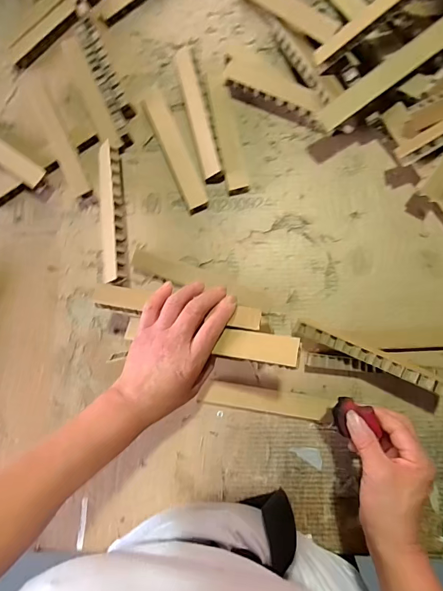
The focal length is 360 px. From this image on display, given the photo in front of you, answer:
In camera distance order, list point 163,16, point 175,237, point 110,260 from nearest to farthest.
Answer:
point 110,260
point 175,237
point 163,16

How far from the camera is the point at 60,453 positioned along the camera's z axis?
33.0 centimetres

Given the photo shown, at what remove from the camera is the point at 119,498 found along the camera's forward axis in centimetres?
49.4

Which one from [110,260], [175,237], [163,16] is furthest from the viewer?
[163,16]

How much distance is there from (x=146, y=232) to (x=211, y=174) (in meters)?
0.126

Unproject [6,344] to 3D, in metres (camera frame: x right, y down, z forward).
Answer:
(-0.318, 0.072, 0.539)

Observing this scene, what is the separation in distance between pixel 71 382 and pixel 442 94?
0.603 metres

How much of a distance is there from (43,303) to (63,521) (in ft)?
0.984

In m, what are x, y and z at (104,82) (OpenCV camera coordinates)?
(-0.177, -0.321, 0.549)

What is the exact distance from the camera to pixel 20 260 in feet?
1.804

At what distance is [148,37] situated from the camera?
0.582 m

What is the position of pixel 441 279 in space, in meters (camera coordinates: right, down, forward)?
(0.297, -0.021, 0.492)

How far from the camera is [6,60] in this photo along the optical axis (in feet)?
1.987

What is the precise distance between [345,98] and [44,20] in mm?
509

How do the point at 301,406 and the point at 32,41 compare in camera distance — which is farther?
the point at 32,41

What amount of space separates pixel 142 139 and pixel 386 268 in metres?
0.407

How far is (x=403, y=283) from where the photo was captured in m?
0.498

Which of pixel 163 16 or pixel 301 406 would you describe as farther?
pixel 163 16

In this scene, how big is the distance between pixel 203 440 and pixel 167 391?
0.536ft

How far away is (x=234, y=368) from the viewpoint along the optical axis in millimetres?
499

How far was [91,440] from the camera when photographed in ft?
1.131

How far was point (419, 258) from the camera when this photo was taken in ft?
1.636

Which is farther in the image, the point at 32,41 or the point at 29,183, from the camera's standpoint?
the point at 32,41
